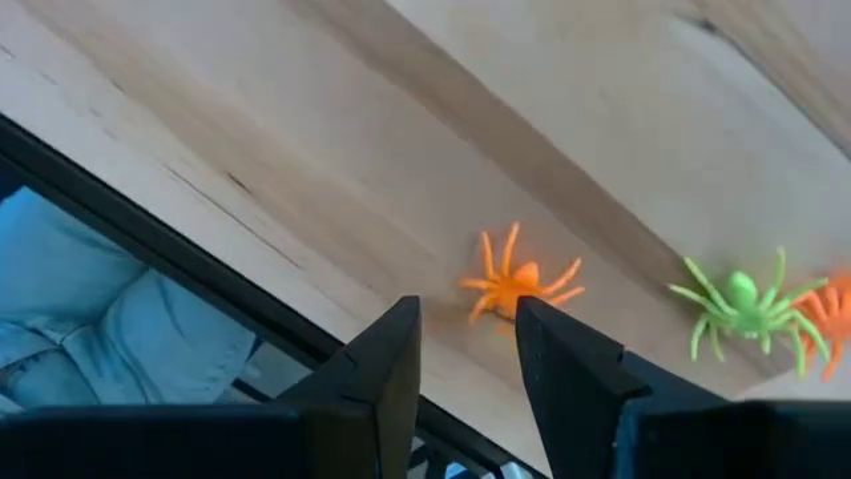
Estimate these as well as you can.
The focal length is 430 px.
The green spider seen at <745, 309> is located 6.8 centimeters from the end effector's fingertips.
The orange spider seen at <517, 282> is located 1.7 centimeters from the end effector's fingertips.
